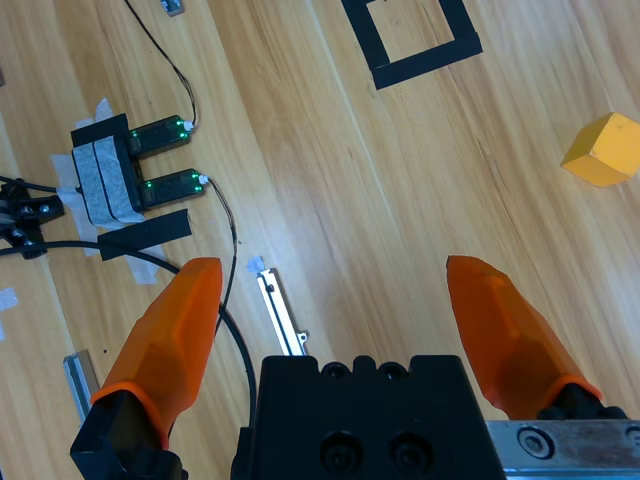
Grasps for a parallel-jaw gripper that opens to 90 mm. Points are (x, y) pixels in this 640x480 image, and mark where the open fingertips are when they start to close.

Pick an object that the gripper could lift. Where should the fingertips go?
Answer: [[133, 125], [157, 217]]

